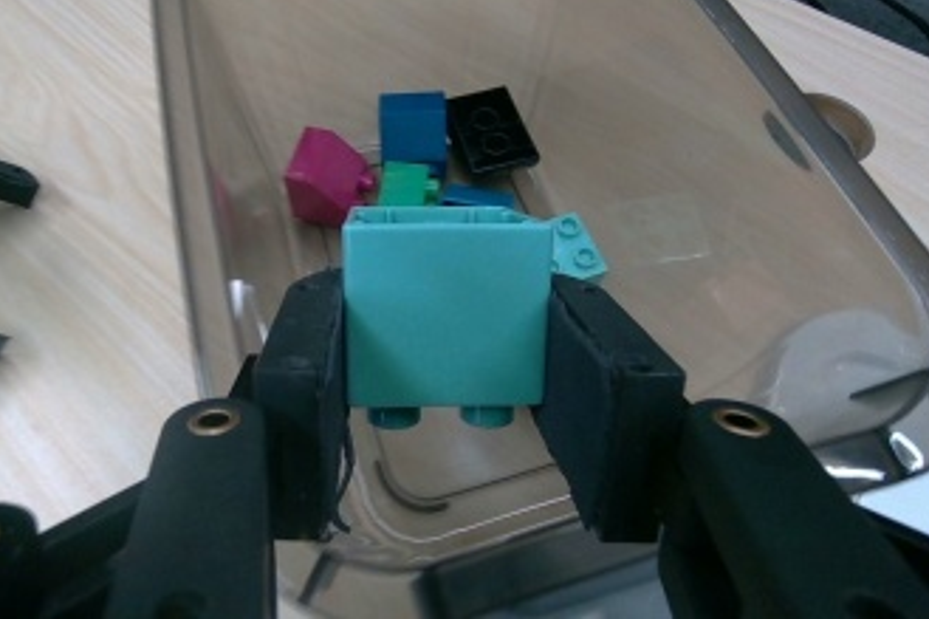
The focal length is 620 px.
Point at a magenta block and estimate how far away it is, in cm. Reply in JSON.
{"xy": [328, 173], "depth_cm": 27.7}
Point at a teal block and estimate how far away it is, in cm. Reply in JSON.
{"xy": [444, 267], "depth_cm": 9.2}
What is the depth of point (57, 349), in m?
0.281
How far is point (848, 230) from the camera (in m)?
0.151
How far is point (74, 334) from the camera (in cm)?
28.4
